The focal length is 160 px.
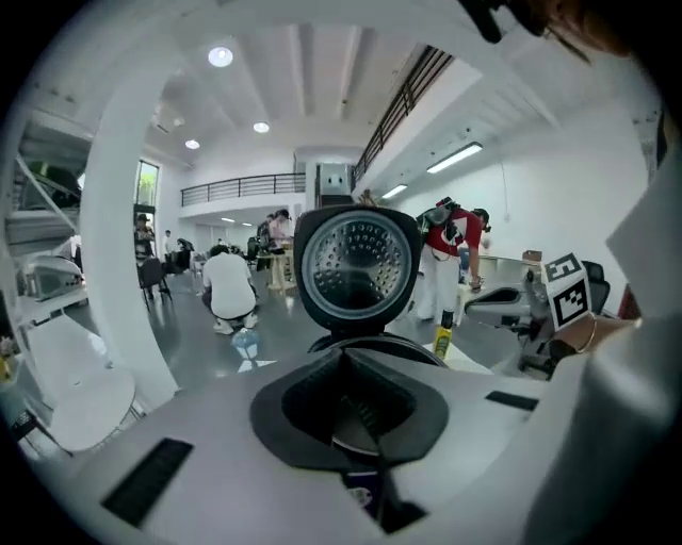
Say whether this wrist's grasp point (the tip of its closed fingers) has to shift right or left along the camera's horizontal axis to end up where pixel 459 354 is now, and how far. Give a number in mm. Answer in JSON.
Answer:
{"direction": "right", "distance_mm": 437}

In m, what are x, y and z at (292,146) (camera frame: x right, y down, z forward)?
(-1.824, -4.742, 5.003)

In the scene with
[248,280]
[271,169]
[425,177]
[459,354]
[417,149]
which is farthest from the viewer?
[271,169]

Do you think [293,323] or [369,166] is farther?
[369,166]

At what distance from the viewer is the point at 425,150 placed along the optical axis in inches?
89.54

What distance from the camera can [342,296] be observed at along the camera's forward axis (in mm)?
340

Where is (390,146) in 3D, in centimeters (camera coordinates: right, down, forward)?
(90.9, -232.1, 244.6)

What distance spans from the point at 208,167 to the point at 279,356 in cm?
727.0

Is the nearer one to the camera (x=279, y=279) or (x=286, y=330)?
(x=286, y=330)

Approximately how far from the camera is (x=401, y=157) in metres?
2.387

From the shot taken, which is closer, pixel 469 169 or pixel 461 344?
pixel 461 344

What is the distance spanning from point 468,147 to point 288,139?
592.7 cm

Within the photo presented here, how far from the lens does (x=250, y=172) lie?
5010mm

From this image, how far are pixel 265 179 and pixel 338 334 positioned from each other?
6.617 metres

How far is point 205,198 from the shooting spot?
4790 millimetres

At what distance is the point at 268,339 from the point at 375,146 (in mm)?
4514

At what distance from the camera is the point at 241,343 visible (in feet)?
1.116

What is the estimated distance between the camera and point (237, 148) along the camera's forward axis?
4.459m

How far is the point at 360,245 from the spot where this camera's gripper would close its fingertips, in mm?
231

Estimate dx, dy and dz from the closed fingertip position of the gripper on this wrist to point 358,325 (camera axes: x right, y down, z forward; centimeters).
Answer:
(3.2, 6.7, 24.3)

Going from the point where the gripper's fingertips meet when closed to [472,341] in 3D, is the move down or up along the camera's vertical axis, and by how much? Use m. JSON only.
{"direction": "down", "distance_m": 0.613}

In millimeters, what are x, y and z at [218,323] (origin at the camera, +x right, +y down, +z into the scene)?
(-1285, 539, 1414)

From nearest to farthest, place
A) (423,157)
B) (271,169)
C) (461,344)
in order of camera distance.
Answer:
(461,344), (423,157), (271,169)

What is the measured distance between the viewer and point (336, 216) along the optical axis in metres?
0.282

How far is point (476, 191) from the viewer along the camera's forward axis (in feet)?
6.858

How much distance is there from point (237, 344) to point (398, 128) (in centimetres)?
337.2

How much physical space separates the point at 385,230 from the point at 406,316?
1.831 meters
